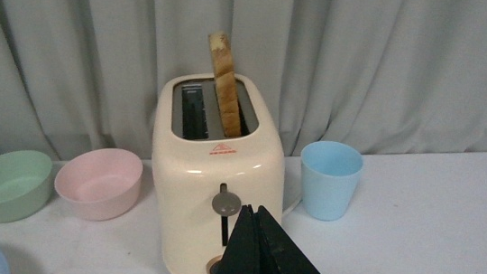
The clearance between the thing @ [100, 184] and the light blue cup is 211 mm.
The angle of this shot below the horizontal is 33°.
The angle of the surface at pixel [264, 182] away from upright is 9°.
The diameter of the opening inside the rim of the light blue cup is 72 mm.
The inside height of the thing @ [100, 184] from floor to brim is 44 mm.
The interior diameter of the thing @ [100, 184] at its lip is 108 mm.
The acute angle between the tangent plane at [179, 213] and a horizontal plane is 86°.
